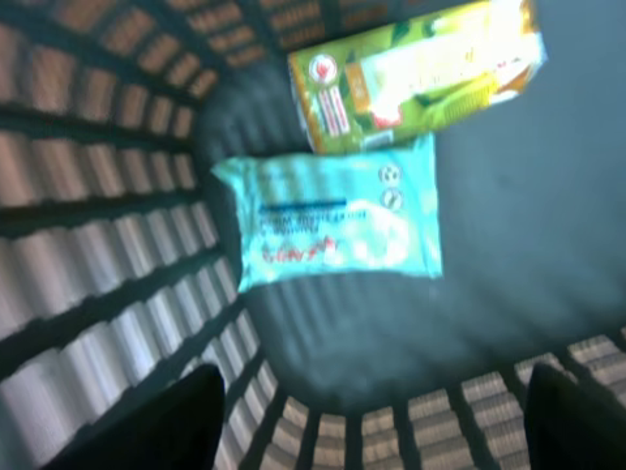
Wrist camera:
If the end effector should aim straight at the green packet at (390, 82), what in-plane move is needed in inches? Return JSON. Use signs: + is right and down.

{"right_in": 0.5, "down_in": -1.8}

if the hand moves 2.7 inches straight ahead, does it still fall short of the teal packet at (338, 213)
Return JSON.

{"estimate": true}

The teal packet at (338, 213) is on the left or the right of the end effector? Return JSON.

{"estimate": "left"}

In gripper-forward terms, how far away is the green packet at (390, 82) from the tips in inches? Return JSON.

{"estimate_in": 6.5}

